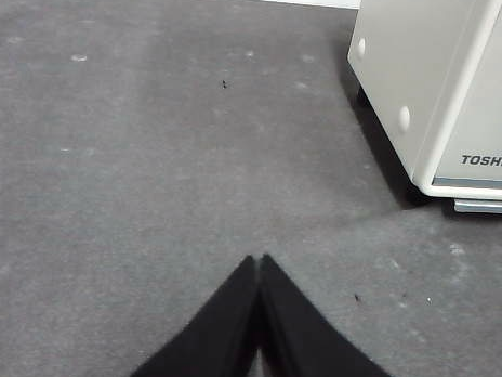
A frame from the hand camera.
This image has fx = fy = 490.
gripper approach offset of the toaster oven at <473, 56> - 15.3 centimeters
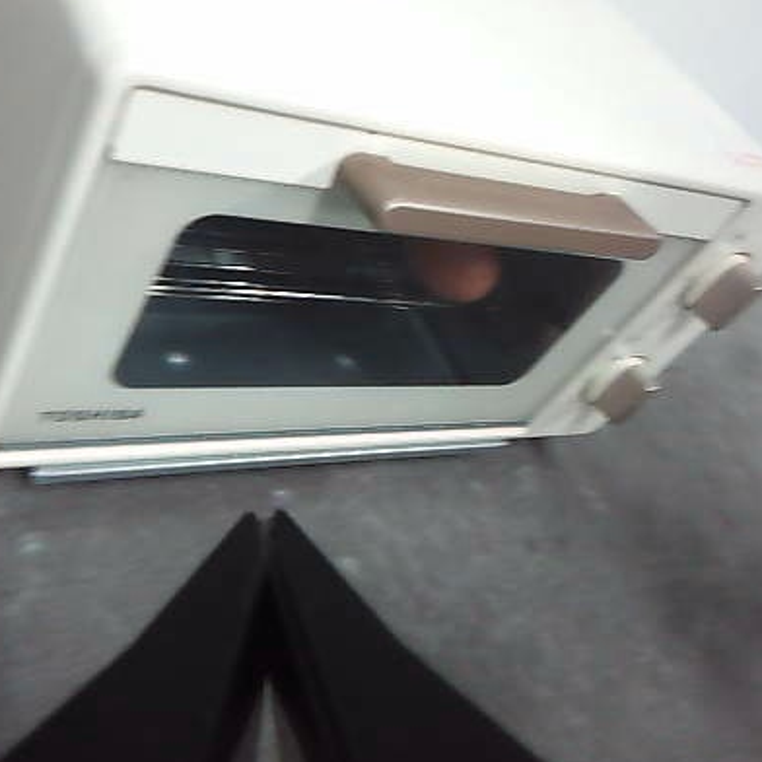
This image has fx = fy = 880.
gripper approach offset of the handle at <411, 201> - 15.4 centimeters
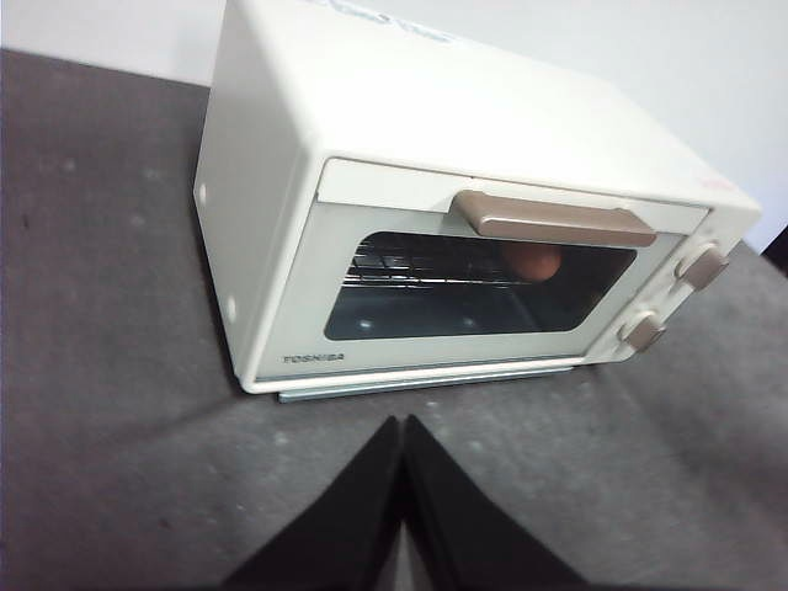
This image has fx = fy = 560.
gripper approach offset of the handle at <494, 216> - 17.0 centimeters
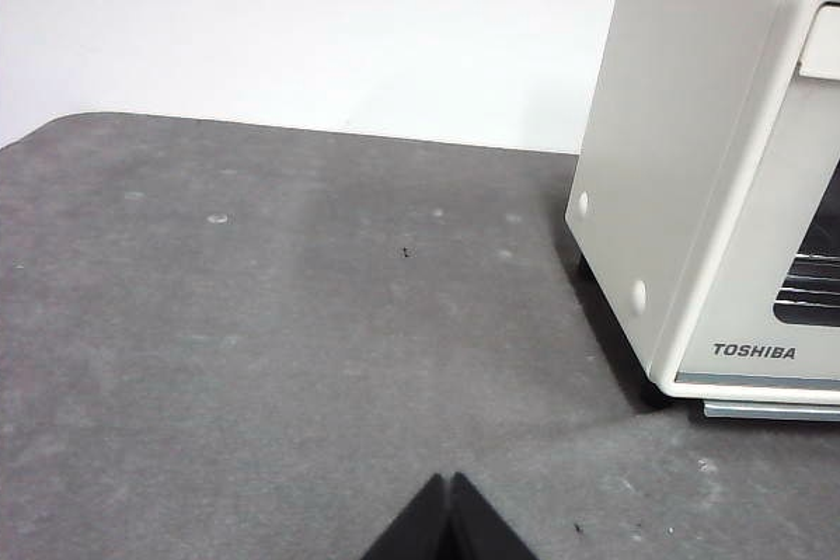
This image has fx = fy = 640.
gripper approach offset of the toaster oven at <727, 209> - 15.3 centimeters
